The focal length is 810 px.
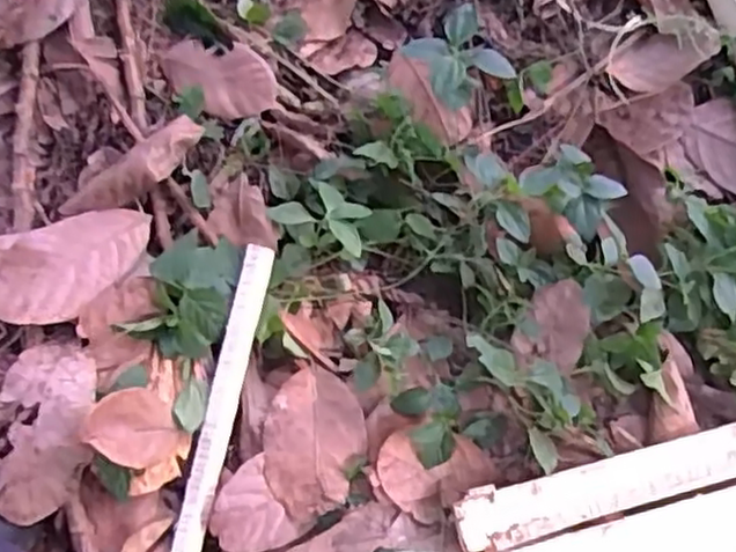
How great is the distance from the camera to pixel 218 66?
699 millimetres

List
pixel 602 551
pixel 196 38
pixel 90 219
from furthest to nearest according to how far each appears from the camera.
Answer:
pixel 196 38 → pixel 90 219 → pixel 602 551

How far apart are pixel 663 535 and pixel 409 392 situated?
0.211m

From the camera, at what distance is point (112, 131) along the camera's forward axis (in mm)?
673

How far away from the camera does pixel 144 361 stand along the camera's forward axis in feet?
1.995

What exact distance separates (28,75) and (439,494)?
478mm

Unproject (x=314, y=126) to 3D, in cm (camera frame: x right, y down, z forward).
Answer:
(-4.5, -12.5, 67.8)

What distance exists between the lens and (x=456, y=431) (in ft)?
2.063

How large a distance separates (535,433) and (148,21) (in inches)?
19.13

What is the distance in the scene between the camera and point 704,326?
644 mm

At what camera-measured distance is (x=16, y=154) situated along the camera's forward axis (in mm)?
659

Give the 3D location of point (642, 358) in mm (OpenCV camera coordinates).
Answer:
(209, 62, 613)

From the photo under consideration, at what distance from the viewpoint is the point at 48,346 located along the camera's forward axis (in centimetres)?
59.7

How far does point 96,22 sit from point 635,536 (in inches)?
23.94

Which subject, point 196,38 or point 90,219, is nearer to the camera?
point 90,219

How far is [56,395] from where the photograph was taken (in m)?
0.573

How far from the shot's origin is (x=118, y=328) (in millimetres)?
607

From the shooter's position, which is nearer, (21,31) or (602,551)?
(602,551)

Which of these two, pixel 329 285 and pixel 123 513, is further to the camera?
pixel 329 285

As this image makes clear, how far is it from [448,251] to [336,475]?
0.196 meters

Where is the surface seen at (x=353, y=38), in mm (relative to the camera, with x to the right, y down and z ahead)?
(-13, -212, 726)

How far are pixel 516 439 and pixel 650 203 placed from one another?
21.9 centimetres

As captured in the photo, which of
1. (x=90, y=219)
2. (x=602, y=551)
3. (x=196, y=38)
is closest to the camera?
(x=602, y=551)
